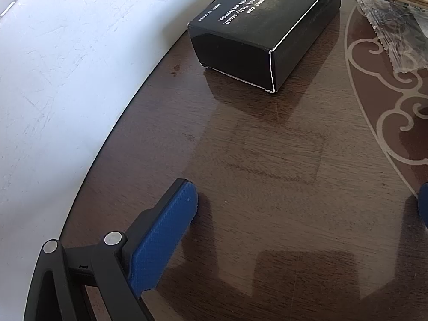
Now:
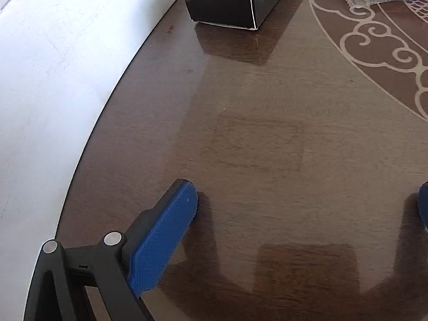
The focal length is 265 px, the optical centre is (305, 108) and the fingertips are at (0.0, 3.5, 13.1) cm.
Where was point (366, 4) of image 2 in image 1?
[414, 66]
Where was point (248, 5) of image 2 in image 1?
[267, 66]
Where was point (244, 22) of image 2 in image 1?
[261, 81]
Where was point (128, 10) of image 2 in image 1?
[125, 43]
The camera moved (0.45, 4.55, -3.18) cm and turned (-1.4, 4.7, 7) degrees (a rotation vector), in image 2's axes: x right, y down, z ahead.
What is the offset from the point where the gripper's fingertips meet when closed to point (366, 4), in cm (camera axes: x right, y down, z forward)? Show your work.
Same point in image 1: (414, 66)
Lens distortion: too large to triangulate
Estimated depth ≈ 19.9 cm
Right of the camera ≈ 5.0 cm
Down from the camera ≈ -8.5 cm
Offset = (right, down, depth) - fingertips = (5.0, -8.5, 19.9) - (0.0, 3.5, 13.1) = (5.0, -12.0, 6.8) cm
Would the fingertips close on that exact spot? no
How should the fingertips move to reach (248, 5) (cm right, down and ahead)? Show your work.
Same point in image 1: (267, 66)
Lens distortion: too large to triangulate
Estimated depth ≈ 16.2 cm
Right of the camera ≈ -3.7 cm
Down from the camera ≈ -6.8 cm
Offset = (right, down, depth) - fingertips = (-3.7, -6.8, 16.2) - (0.0, 3.5, 13.1) = (-3.7, -10.3, 3.1) cm
Would the fingertips close on that exact spot? no
